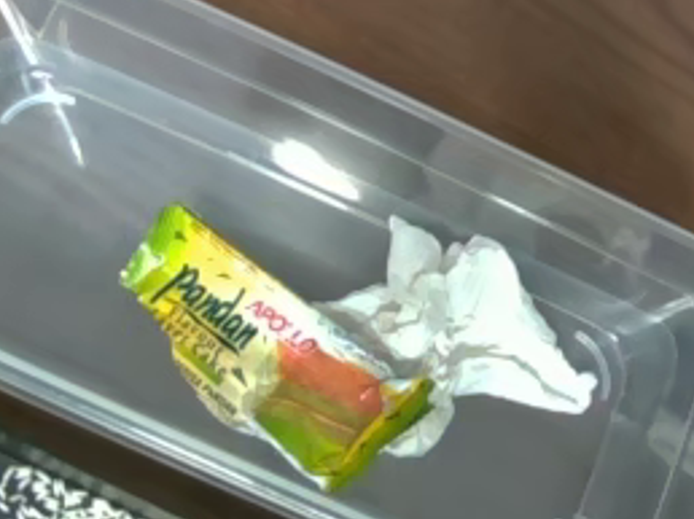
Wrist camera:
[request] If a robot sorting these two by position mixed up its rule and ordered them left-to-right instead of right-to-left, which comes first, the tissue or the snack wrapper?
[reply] the snack wrapper
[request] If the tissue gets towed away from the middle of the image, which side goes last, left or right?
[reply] left
